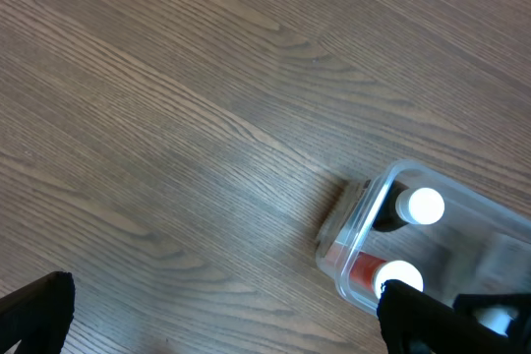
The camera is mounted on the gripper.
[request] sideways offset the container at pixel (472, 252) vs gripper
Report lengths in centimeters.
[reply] right by 29.0 centimeters
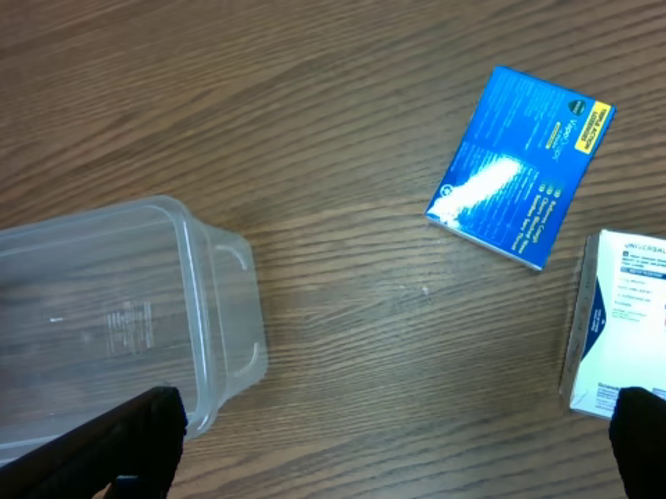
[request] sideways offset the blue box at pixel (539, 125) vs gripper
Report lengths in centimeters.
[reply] right by 9.2 centimeters
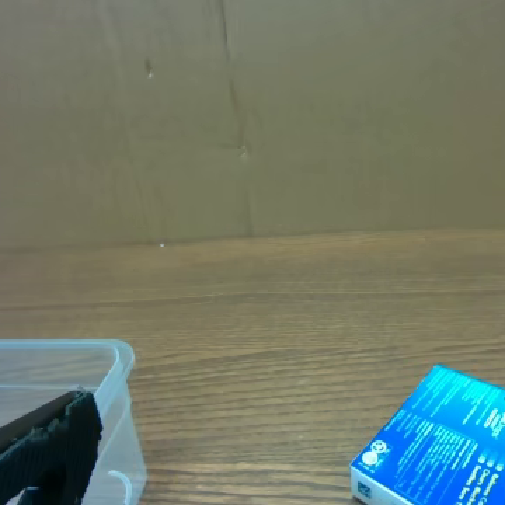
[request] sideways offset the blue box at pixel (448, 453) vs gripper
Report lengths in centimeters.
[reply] right by 8.1 centimeters
